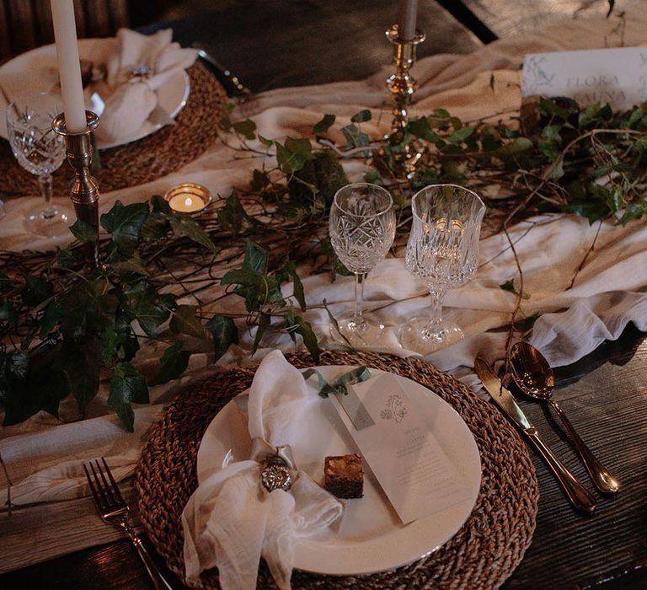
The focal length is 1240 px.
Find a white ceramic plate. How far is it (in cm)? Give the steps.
Pixel: (371, 511)
Edges: (202, 440), (467, 516)
Size in pixels = √((467 - 202)² + (516 - 440)²) = 276 px
Physical size ≈ 24.9 cm
Distance from the camera = focal length · physical size / size in pixels = 1240 · 24.9 / 276 = 111.9 cm
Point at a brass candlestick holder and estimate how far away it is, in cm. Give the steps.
Pixel: (82, 176)
Edges: (61, 114), (95, 267)
Size in pixels = √((95 - 61)² + (267 - 114)²) = 157 px
Physical size ≈ 15.6 cm
Distance from the camera = focal length · physical size / size in pixels = 1240 · 15.6 / 157 = 123.2 cm
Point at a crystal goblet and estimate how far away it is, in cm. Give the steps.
Pixel: (441, 259)
Edges: (425, 353), (452, 185)
Size in pixels = √((452 - 425)² + (353 - 185)²) = 170 px
Physical size ≈ 17.7 cm
Distance from the camera = focal length · physical size / size in pixels = 1240 · 17.7 / 170 = 129.1 cm
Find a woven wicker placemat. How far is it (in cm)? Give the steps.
Pixel: (435, 571)
Edges: (142, 459), (533, 506)
Size in pixels = √((533 - 142)² + (506 - 459)²) = 394 px
Physical size ≈ 36.2 cm
Distance from the camera = focal length · physical size / size in pixels = 1240 · 36.2 / 394 = 113.9 cm
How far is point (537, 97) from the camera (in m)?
1.588
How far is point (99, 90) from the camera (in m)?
1.676
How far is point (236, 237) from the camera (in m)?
1.441
